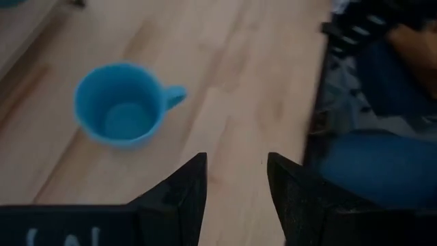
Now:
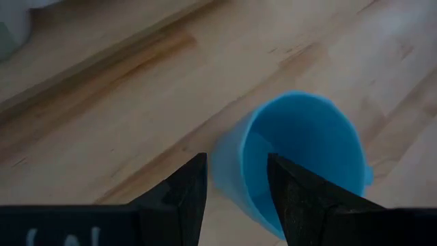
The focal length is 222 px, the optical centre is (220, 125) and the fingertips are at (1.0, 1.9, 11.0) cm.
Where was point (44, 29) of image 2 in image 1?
out of view
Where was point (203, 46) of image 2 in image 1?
[58, 67]
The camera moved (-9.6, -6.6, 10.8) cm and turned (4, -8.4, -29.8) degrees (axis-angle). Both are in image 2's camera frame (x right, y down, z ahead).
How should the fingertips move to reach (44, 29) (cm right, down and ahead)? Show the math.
Same point in image 1: out of view, so can't triangulate
Depth by eye ≈ 14.2 cm
Right of the camera ≈ -11.4 cm
Down from the camera ≈ -6.2 cm
Offset = (right, down, depth) − fingertips = (-11.4, -6.2, 14.2) − (1.0, 1.9, 11.0) = (-12.4, -8.1, 3.2) cm
Is that point where the fingertips would close? no
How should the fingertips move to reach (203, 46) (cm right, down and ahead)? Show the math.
Same point in image 1: (58, 67)
Lens distortion: small
Without the rotation = (58, 67) rotated by (-4, 8.4, 29.8) degrees = (145, 29)
Parallax in x = 145 − 203 = -58 px
Pixels from centre = 145 − 220 = -75 px
Depth = (focal length × move right − pixels from centre × move ahead) / parallax = (222 × (-9.6) − (-75) × 10.8) / (-58) = (-2131.2 − (-810)) / (-58) = -1321.2 / (-58) = 22.8 cm
Right of the camera = (x − centre x) × depth / focal length = (203 − 220) × 22.8 / 222 = -1.7 cm
Down from the camera = (y − centre y) × depth / focal length = (46 − 125) × 22.8 / 222 = -8.1 cm
Offset = (right, down, depth) − fingertips = (-1.7, -8.1, 22.8) − (1.0, 1.9, 11.0) = (-2.7, -10.0, 11.8) cm
Is that point where the fingertips would close? no
